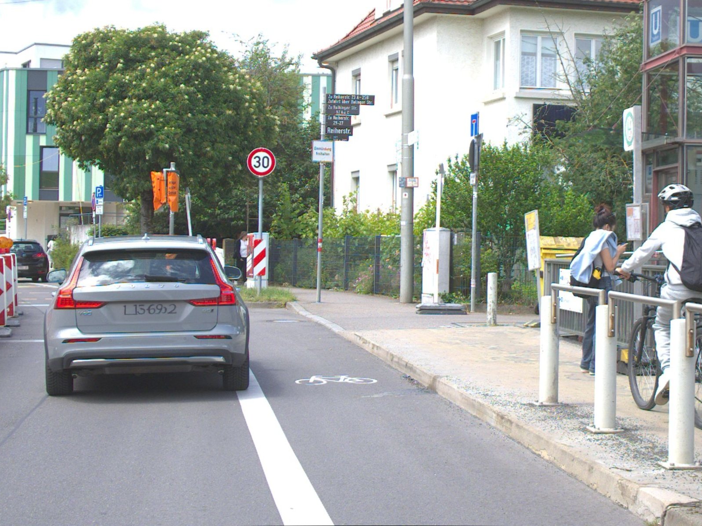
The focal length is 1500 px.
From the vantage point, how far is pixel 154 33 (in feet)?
135

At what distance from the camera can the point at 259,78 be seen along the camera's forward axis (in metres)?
42.9

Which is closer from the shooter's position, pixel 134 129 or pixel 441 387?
pixel 441 387

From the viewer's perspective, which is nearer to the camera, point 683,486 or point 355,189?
point 683,486

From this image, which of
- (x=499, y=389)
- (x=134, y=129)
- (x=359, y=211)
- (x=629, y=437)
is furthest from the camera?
(x=359, y=211)

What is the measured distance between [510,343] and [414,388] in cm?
386

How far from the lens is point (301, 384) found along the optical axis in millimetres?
14465

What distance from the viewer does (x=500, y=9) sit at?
3874cm

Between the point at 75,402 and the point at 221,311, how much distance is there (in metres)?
1.53

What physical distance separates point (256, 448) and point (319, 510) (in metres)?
2.33

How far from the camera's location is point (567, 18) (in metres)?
38.2

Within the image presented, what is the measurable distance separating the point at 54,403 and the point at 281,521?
18.7 ft

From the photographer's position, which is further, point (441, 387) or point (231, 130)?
point (231, 130)

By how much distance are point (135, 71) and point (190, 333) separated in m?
28.4

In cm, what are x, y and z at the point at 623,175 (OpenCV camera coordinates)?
(522, -168, 2873)

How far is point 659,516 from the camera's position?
755 cm

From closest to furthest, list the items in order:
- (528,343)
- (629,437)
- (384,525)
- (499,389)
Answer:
(384,525), (629,437), (499,389), (528,343)

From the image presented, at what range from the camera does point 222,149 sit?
134 ft

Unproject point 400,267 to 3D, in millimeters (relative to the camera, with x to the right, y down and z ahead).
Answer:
(1117, 93, 33630)

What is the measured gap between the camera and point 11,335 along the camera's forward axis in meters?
22.1

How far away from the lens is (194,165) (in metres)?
41.2

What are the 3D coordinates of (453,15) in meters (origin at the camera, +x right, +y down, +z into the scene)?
(2.67, -6.43, 39.26)

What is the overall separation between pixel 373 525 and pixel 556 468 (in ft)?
6.44
